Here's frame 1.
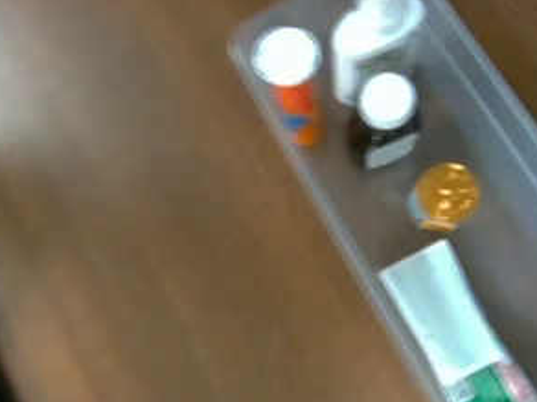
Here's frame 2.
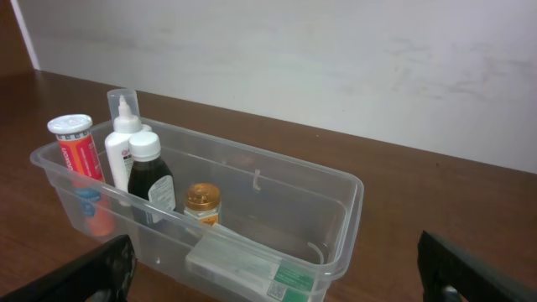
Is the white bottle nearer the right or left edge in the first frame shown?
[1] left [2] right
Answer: 2
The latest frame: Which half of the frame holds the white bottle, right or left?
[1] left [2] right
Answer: 1
